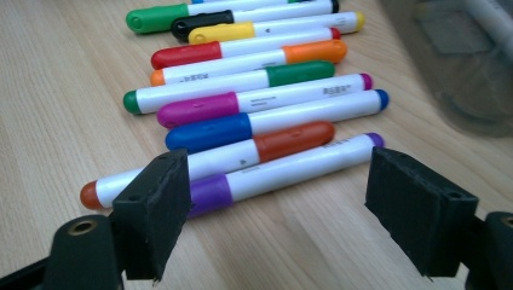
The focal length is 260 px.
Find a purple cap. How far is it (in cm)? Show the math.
Location: (211, 193)
Edge pixels: (201, 179), (211, 211)
Apparent size = sqrt((211 - 201)^2 + (211 - 179)^2) = 34 px
Physical size ≈ 1.6 cm
Distance from the camera = focal length * physical size / apparent size = 260 * 1.6 / 34 = 12.2 cm
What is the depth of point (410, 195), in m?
0.07
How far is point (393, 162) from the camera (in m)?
0.08
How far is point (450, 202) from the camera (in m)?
0.06
